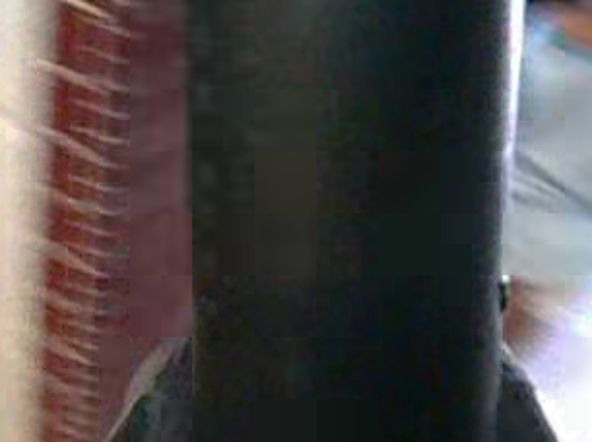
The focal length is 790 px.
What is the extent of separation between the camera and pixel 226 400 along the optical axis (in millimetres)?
60

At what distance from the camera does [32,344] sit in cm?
69.3

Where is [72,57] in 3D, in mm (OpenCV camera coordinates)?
(-139, -101, 494)

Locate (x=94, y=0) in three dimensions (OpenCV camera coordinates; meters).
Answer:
(-0.118, -0.127, 0.465)

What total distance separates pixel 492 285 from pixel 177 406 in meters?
0.028

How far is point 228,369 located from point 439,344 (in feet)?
0.052

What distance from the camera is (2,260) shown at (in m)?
0.665

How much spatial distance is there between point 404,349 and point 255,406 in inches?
0.47

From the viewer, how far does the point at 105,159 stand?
53.3 cm

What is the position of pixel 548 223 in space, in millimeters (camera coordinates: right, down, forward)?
(309, 5, 991)

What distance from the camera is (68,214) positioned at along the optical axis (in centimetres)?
56.3

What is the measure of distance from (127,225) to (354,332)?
566 millimetres

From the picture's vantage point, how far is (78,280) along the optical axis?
0.594m

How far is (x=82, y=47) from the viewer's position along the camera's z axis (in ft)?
1.590

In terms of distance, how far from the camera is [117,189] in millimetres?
568

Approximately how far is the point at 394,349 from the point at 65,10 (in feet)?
1.543

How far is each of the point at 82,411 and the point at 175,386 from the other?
699mm

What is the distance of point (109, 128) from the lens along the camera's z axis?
520 mm
